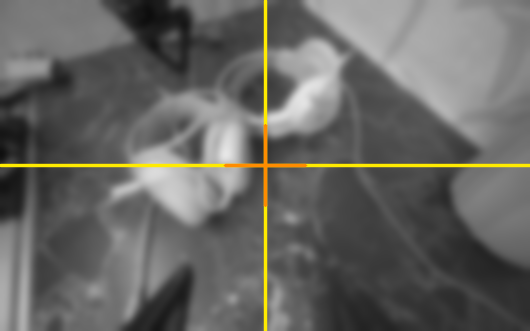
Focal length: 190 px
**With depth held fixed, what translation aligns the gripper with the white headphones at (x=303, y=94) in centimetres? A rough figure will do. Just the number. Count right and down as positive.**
[7, -5]

